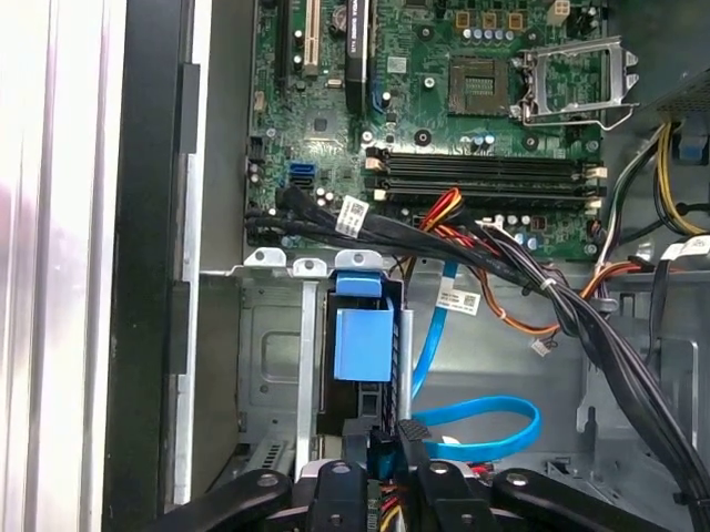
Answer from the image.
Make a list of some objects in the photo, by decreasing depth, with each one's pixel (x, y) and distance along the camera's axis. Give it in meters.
green motherboard: [445, 87], 0.306 m
metal CPU socket bracket: [534, 63], 0.300 m
yellow wire: [665, 140], 0.287 m
blue flat cable: [422, 368], 0.246 m
black cable bundle: [634, 387], 0.197 m
blue flat cable: [508, 446], 0.168 m
blue plastic drive caddy: [364, 340], 0.161 m

